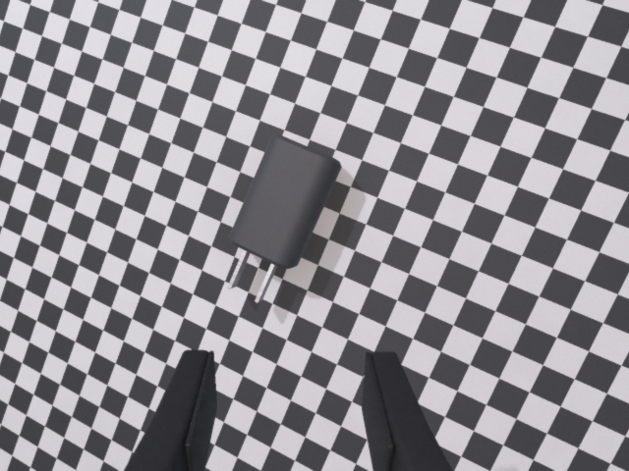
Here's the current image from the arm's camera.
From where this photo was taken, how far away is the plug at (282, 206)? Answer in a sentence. The image puts the plug at (282, 206) at a depth of 18.4 cm.
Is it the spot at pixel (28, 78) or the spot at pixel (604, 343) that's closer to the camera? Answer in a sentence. Of the spot at pixel (28, 78) and the spot at pixel (604, 343), the camera is closer to the spot at pixel (604, 343).
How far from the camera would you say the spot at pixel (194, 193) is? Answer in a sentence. Seen from the camera, the spot at pixel (194, 193) lies at a depth of 21.2 cm.
